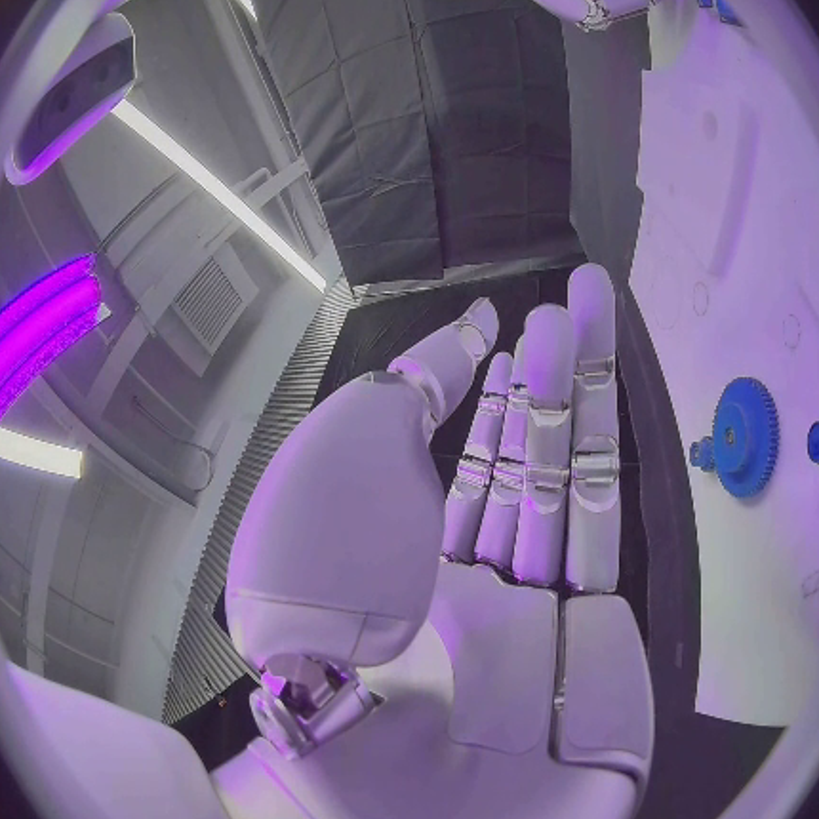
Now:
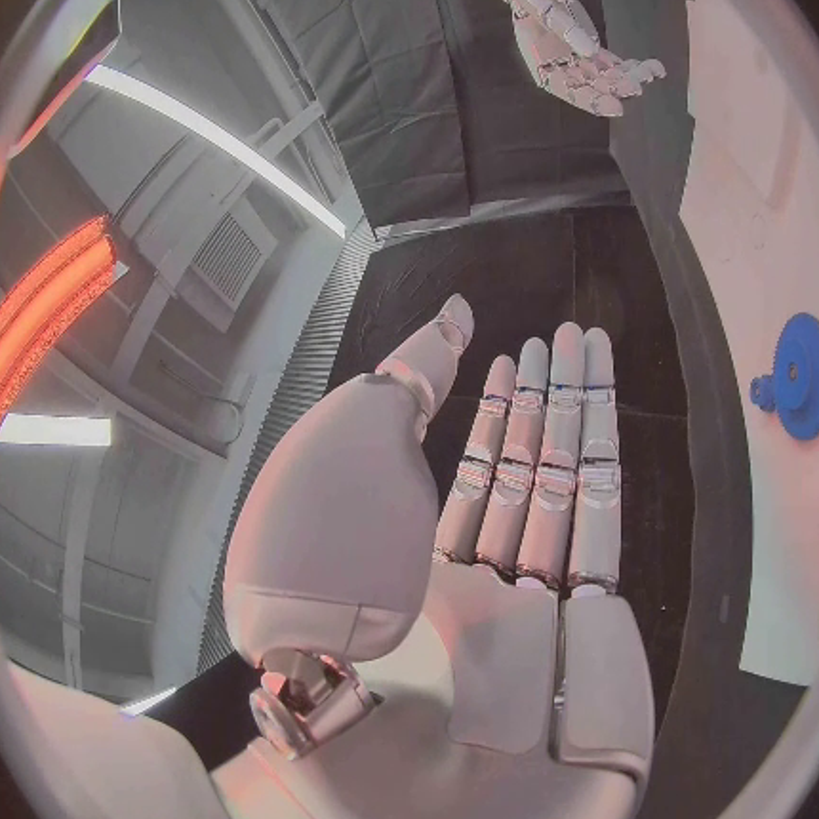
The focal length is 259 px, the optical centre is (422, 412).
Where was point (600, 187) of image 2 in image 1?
[565, 250]
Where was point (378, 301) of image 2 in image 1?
[352, 359]
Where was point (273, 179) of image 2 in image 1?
[257, 230]
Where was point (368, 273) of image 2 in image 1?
[345, 329]
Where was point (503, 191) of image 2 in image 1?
[474, 255]
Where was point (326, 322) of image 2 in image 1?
[302, 375]
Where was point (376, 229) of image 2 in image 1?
[354, 287]
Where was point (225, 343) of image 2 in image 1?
[201, 387]
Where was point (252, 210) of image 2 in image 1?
[235, 256]
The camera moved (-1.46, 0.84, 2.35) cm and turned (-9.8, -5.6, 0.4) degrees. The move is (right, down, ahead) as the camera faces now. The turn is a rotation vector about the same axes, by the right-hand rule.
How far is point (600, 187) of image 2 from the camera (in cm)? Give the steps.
Same point in image 1: (565, 250)
Lens distortion: too large to triangulate
Depth ≈ 80.3 cm
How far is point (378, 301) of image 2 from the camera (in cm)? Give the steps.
Same point in image 1: (352, 359)
Lens distortion: too large to triangulate
Depth ≈ 119.6 cm
